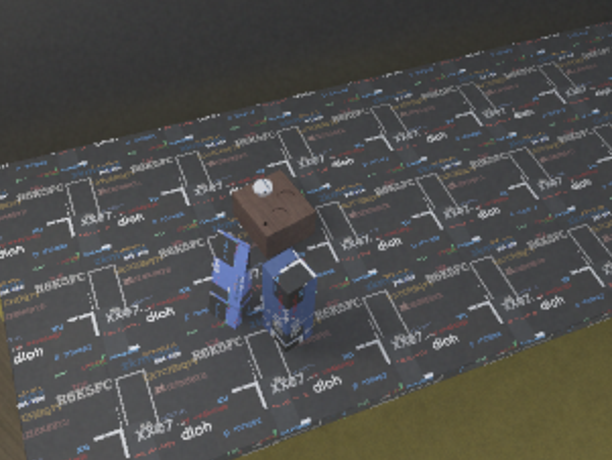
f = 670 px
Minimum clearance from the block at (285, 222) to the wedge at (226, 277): 0.092 m
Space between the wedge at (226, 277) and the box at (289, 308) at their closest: 0.031 m
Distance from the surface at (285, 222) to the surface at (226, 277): 0.157 m
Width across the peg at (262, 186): 0.032 m
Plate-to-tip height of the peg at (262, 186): 0.007 m
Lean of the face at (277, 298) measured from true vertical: 1 degree
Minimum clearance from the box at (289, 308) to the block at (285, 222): 0.105 m
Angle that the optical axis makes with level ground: 53 degrees
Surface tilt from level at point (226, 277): 76 degrees
